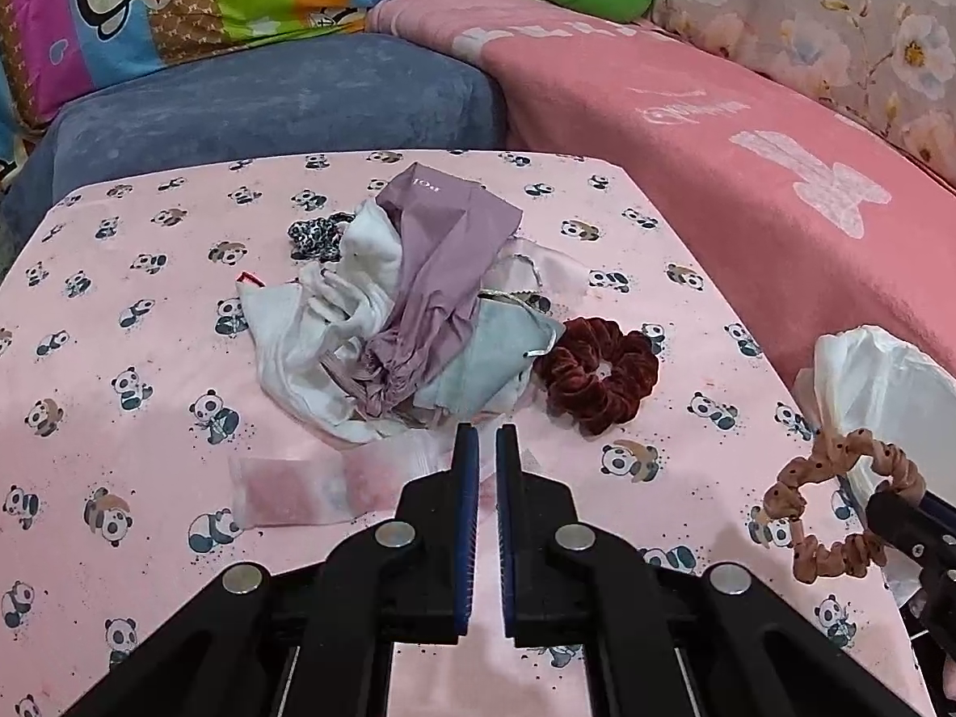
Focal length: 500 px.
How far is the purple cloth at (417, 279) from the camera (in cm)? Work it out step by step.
Physical span ≈ 13.9 cm
Edge pixels: (361, 412), (461, 179)
Apparent span = sqrt((461 - 361)^2 + (412 - 179)^2) = 254 px
Distance = focal length * physical span / apparent span = 500 * 13.9 / 254 = 27.4 cm
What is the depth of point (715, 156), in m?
0.522
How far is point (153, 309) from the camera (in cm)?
30.3
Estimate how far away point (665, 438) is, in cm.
28.3
